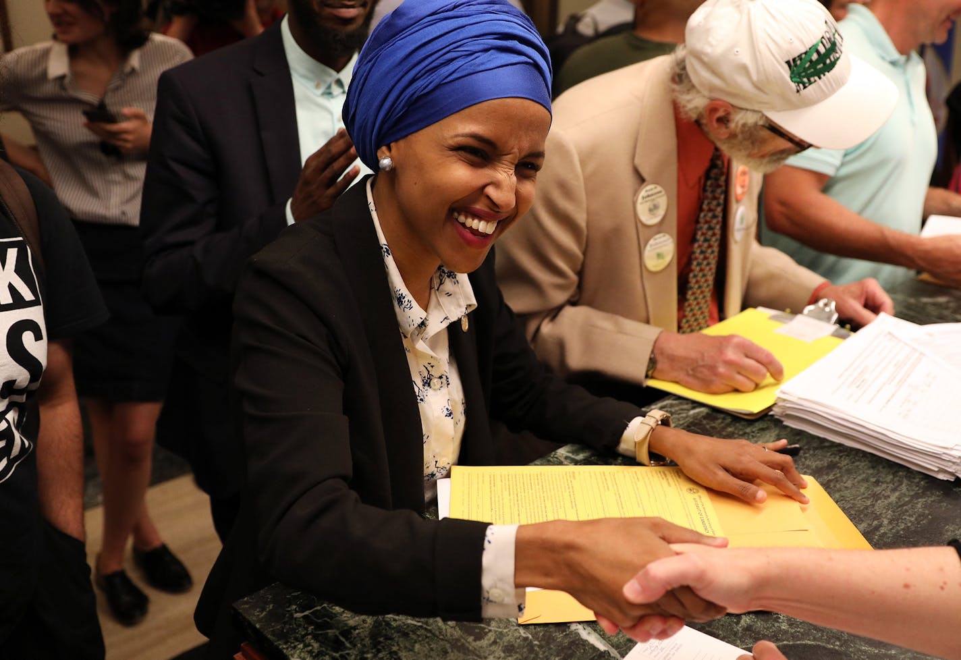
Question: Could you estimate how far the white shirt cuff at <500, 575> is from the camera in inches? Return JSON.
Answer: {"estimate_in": 38.5}

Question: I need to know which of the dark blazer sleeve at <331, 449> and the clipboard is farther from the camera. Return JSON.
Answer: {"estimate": "clipboard"}

